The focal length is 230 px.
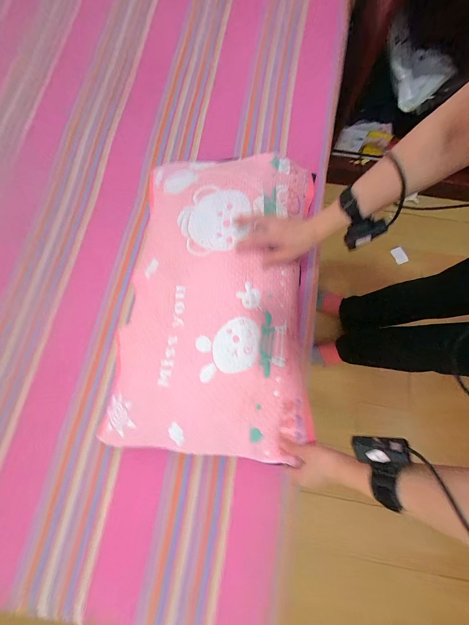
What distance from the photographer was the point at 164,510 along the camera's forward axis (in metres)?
0.684

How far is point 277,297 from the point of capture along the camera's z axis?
0.492 m

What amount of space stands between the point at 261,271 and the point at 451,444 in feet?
3.368

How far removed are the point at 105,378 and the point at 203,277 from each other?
1.167ft

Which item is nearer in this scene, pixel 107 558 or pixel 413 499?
pixel 413 499

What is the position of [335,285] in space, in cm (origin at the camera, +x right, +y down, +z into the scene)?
(61.0, -16.0, 136.4)

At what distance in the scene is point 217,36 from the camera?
36.80 inches

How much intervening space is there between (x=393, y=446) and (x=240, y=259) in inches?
15.91

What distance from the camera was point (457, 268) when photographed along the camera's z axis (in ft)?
1.813

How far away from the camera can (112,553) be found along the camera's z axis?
22.65 inches

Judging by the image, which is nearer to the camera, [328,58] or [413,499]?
[413,499]

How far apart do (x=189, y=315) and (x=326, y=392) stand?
86.0cm

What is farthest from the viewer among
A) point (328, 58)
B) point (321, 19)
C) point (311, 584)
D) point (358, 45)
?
point (311, 584)

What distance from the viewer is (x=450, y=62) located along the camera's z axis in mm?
861

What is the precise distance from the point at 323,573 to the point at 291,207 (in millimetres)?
1814

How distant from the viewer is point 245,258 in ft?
1.592

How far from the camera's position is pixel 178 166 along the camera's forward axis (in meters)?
0.627

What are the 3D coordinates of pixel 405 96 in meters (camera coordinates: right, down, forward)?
(0.700, -0.882, 0.924)

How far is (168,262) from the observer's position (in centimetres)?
51.8

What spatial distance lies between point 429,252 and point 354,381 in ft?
2.648

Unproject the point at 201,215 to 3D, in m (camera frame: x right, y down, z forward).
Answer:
(-0.079, -0.231, 0.539)

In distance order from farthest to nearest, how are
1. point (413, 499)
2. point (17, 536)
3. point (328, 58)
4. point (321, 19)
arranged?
point (328, 58), point (321, 19), point (17, 536), point (413, 499)

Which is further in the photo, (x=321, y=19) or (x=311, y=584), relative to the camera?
(x=311, y=584)
